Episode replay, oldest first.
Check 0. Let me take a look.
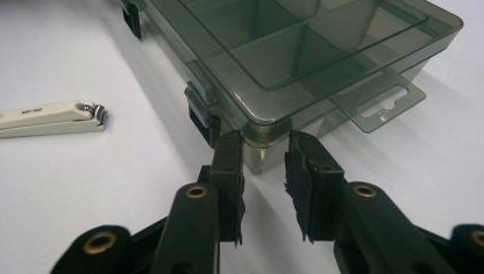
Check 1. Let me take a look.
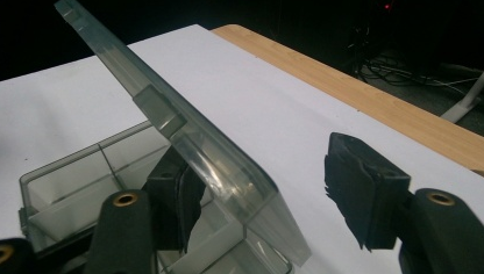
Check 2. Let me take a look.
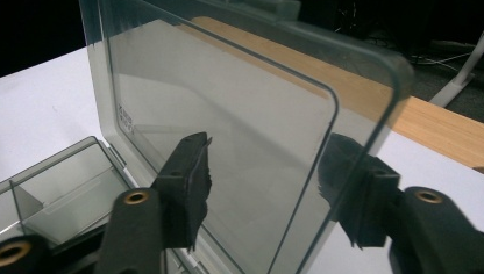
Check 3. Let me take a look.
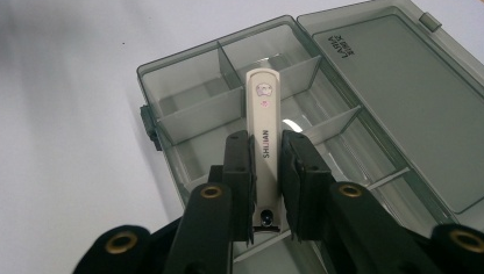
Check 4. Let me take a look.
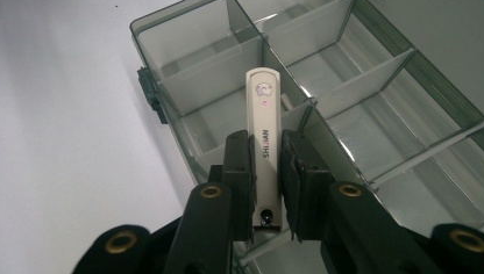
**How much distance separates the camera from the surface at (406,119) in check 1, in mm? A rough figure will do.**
344

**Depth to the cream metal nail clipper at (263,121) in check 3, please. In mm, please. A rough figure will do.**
89

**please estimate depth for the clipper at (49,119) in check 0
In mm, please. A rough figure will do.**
137

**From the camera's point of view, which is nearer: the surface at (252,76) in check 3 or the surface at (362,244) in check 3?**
surface at (362,244) in check 3

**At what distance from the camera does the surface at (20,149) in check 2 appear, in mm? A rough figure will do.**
271

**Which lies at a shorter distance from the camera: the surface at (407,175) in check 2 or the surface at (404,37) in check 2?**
surface at (407,175) in check 2

